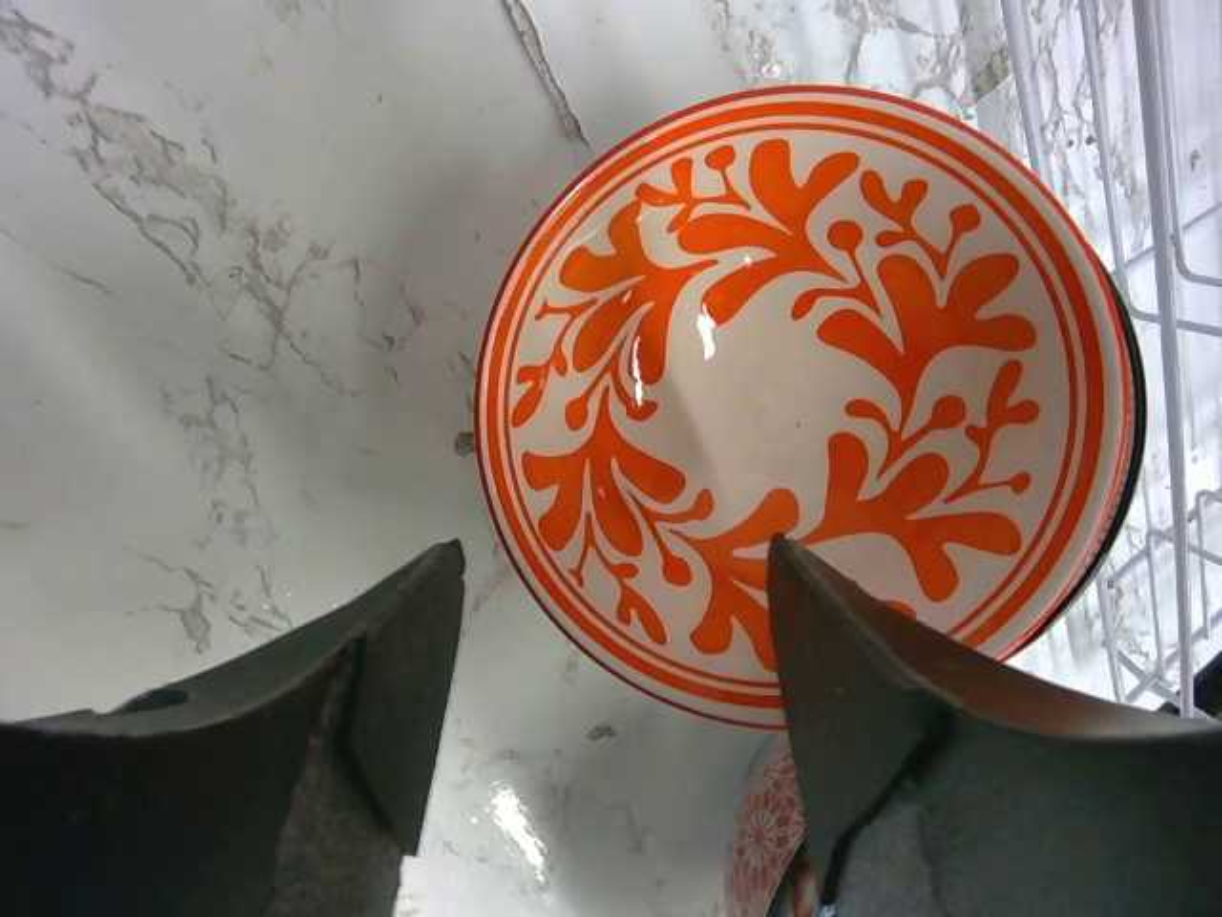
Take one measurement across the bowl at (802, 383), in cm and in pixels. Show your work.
Real size ≈ 11.6 cm
Edge pixels: (486, 491), (1122, 300)
Size in pixels = √((1122 - 486)² + (491 - 300)²) = 664 px
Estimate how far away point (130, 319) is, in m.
0.144
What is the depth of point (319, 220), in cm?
15.3
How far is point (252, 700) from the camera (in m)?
0.071
